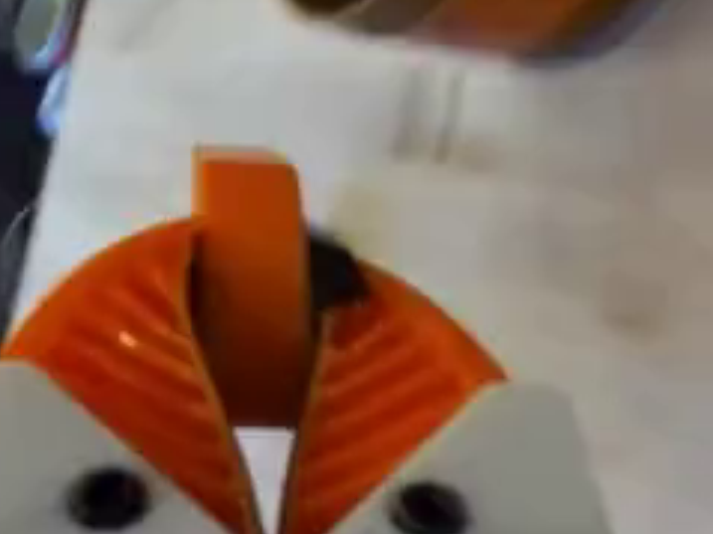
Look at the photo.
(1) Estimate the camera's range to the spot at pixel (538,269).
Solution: Around 42 cm.
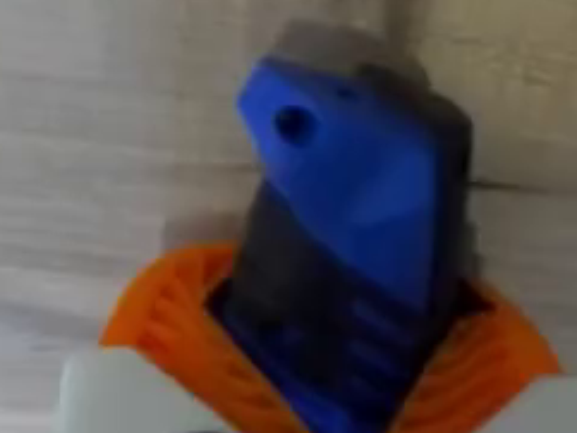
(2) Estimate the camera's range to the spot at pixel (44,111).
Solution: Around 18 cm.
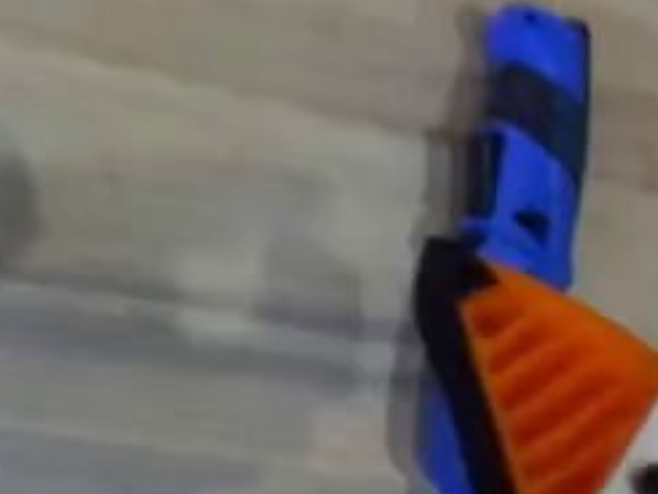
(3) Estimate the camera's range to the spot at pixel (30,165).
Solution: Around 36 cm.
